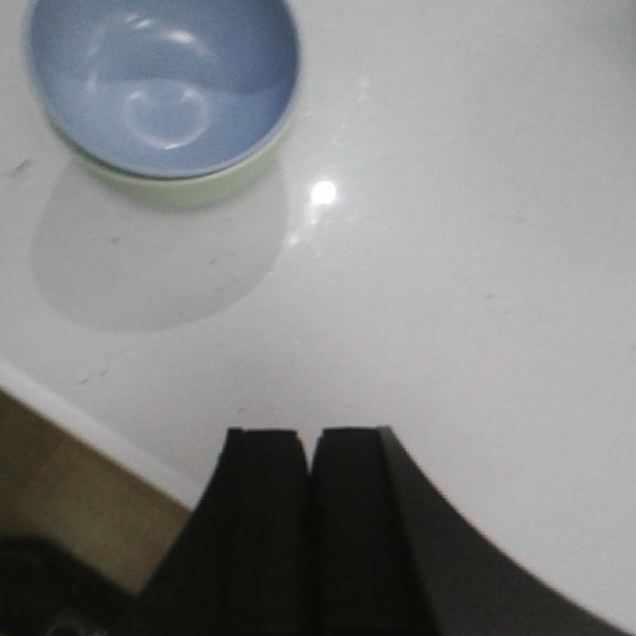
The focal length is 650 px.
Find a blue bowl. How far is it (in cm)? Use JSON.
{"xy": [166, 87], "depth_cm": 38.4}
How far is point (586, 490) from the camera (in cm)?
32.3
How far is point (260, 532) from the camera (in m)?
0.086
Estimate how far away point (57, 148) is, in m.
0.388
